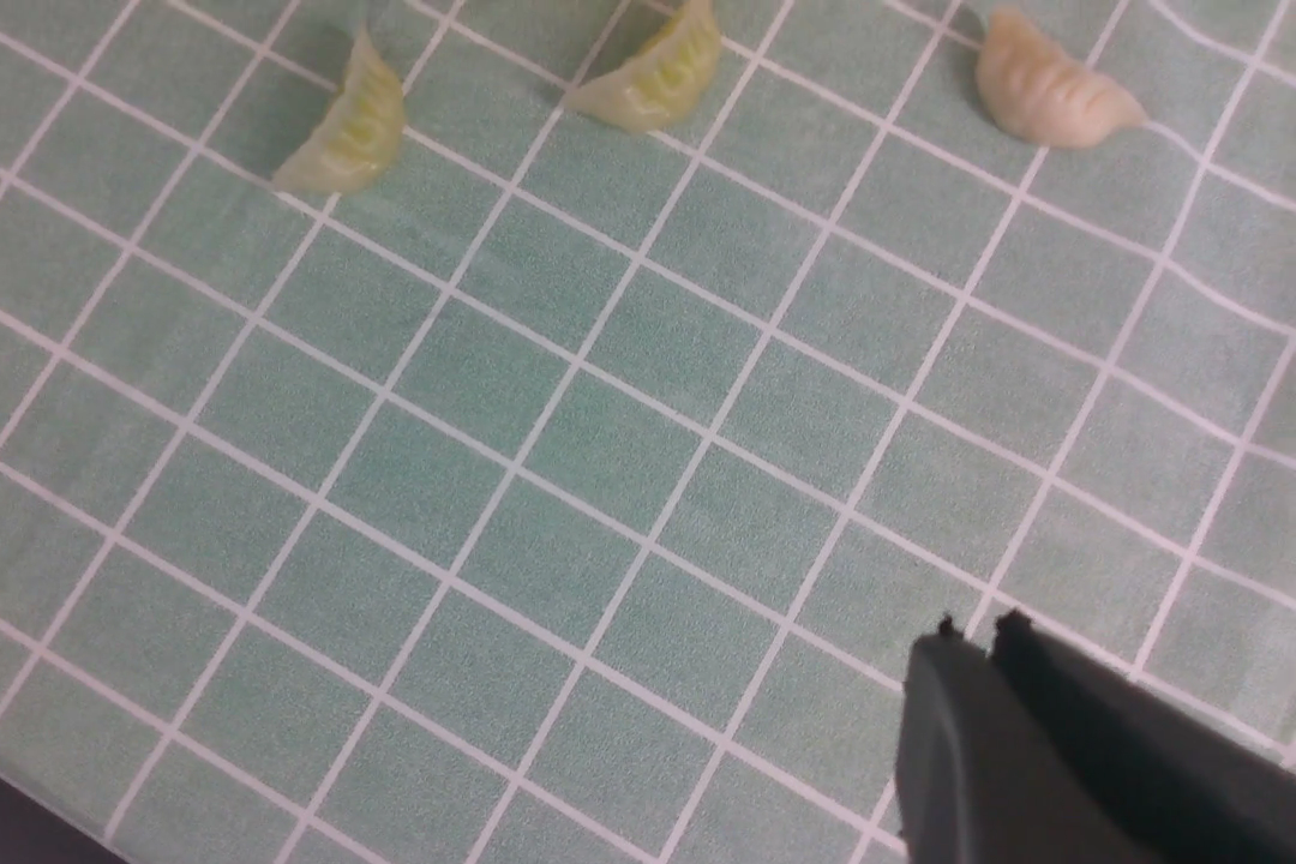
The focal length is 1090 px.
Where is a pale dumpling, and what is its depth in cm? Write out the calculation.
Position in the image: (1059, 106)
Opposite edges: (981, 49), (1105, 139)
Size in the image = √((1105 − 981)² + (139 − 49)²) = 153 px
Actual size ≈ 4.8 cm
Depth = focal length × actual size / size in the image = 1090 × 4.8 / 153 = 34.2 cm
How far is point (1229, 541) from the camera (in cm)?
33.4
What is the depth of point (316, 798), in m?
0.33
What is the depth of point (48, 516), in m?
0.34
